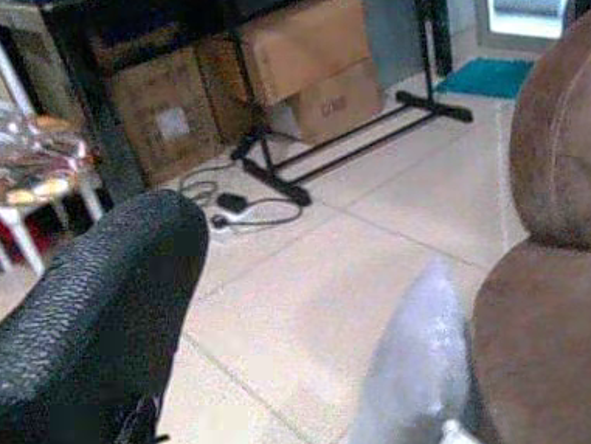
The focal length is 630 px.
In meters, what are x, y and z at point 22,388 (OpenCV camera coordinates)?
(-0.025, 0.015, 0.062)

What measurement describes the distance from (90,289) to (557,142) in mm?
765

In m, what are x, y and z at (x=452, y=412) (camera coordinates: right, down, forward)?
(0.170, 0.205, 0.681)

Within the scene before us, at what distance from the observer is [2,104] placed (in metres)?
1.736

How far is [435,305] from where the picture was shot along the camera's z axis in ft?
2.611

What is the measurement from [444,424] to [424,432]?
0.027 m

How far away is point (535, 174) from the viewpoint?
771mm

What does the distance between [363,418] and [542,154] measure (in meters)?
0.409

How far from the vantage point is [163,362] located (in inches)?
3.41

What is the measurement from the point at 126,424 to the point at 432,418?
2.140 ft

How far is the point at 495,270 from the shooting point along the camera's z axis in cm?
83.3

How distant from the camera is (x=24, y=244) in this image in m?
1.681

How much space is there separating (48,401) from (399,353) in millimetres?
726

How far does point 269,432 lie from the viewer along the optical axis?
3.842 feet

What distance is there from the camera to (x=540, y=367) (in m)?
0.651

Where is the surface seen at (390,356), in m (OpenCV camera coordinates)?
(0.117, 0.164, 0.775)

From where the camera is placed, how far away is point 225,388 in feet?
4.216
